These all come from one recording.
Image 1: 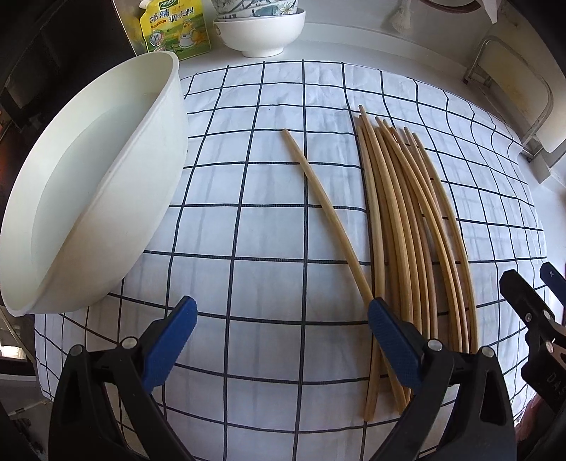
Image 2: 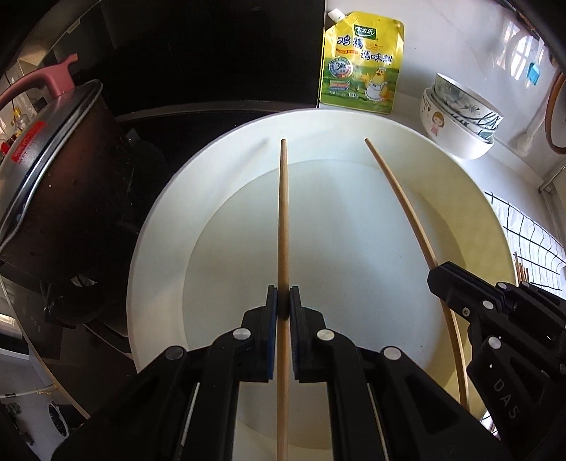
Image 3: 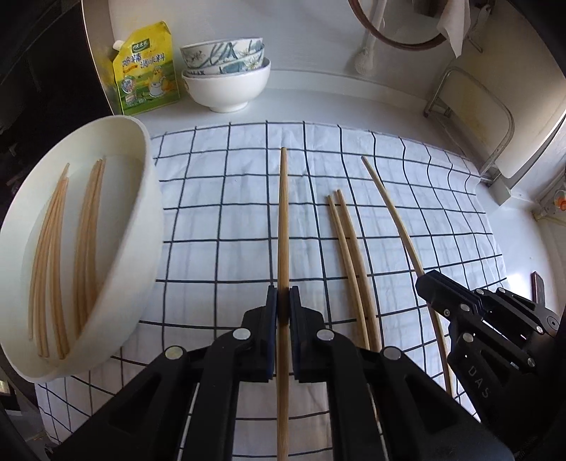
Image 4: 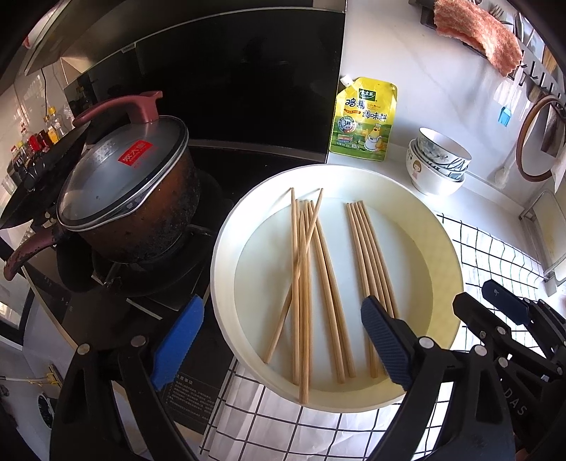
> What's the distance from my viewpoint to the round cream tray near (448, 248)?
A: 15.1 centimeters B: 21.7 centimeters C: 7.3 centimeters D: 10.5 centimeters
B
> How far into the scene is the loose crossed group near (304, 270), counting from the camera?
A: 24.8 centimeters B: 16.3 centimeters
A
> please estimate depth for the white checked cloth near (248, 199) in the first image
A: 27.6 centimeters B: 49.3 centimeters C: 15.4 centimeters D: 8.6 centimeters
C
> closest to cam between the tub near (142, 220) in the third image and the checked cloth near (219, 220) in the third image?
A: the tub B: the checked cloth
A
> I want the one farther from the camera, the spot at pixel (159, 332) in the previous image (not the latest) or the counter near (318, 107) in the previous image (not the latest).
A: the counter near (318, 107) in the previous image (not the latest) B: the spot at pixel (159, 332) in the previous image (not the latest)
A
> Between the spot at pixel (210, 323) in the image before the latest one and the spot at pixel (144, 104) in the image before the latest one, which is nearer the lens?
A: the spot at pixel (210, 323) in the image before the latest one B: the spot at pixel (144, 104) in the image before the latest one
A
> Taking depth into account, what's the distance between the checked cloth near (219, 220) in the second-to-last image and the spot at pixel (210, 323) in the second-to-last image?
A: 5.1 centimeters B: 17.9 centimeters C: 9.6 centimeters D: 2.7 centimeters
C
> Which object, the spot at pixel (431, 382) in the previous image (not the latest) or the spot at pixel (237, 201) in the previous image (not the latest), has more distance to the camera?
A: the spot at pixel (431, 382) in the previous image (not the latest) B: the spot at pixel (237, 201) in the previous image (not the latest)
B
